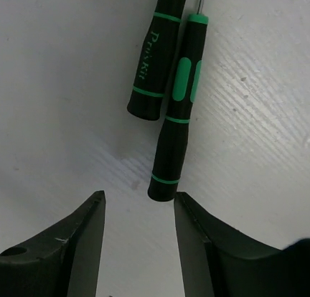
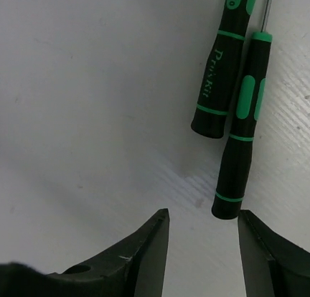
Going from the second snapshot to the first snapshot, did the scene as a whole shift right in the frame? no
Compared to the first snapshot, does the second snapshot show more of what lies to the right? no
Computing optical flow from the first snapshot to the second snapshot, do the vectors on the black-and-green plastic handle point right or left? right
